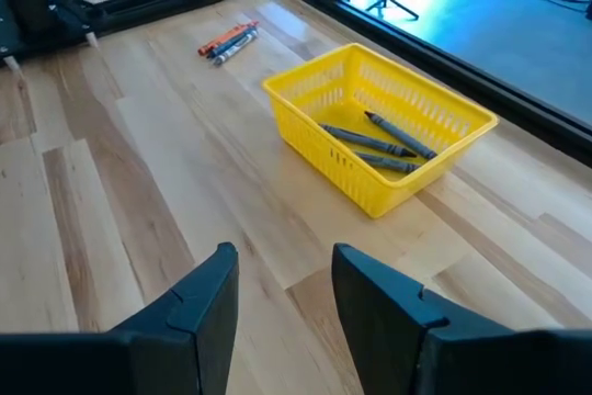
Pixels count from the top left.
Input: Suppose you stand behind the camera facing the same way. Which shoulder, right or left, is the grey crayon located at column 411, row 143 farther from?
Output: left
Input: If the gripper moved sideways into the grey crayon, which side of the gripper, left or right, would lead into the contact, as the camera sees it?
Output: right
